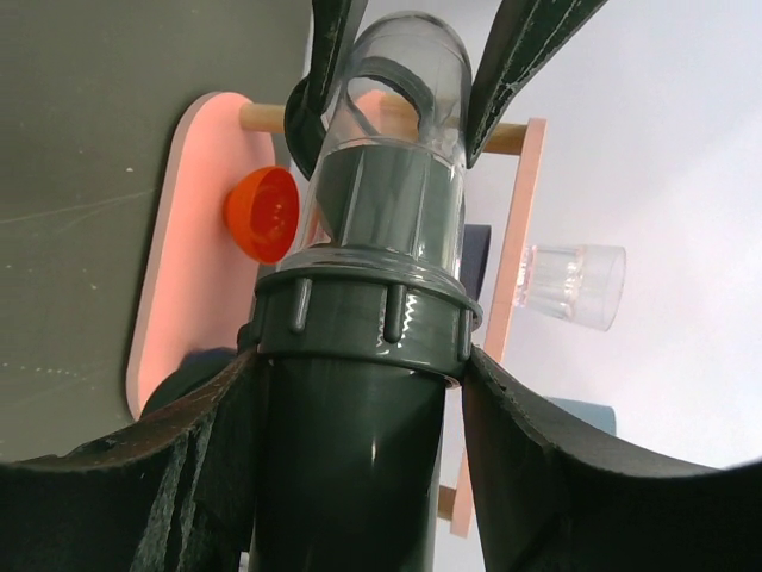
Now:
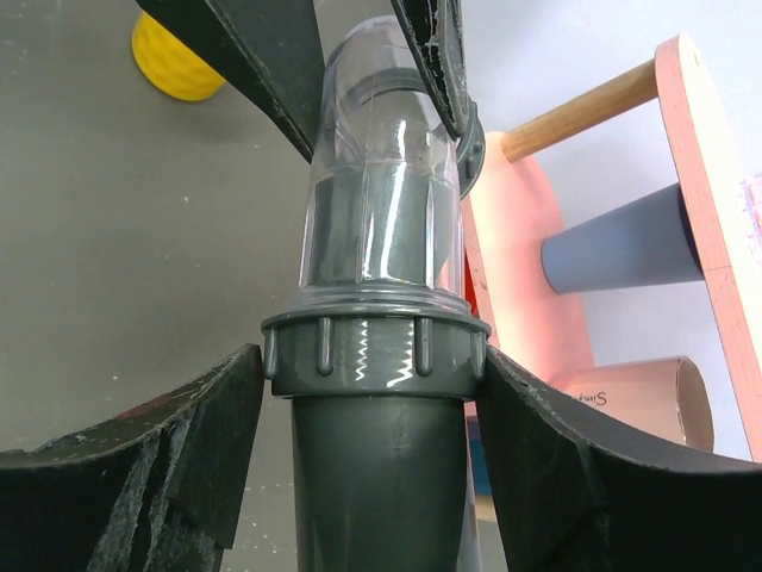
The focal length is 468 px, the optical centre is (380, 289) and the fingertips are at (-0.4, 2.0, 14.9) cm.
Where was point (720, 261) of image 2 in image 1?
[506, 298]
